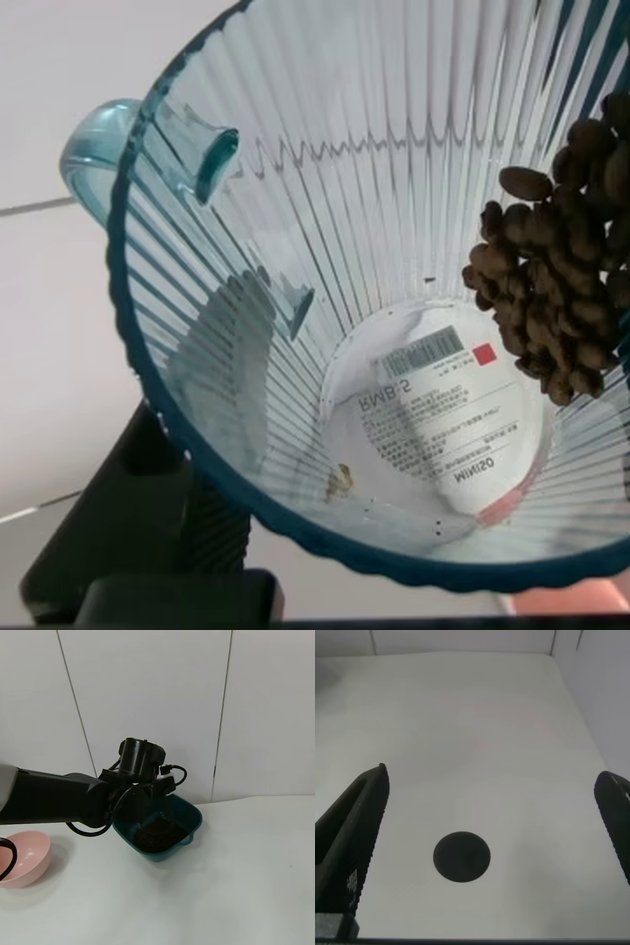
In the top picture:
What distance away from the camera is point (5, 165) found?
36.9 cm

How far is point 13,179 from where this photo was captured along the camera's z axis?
376 millimetres

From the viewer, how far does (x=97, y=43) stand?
0.340 meters

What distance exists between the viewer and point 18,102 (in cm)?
35.1

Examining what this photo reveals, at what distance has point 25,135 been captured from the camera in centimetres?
36.2

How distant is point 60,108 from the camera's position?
35.7cm

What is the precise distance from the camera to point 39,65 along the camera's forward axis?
1.123 feet

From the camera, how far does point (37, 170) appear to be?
376mm
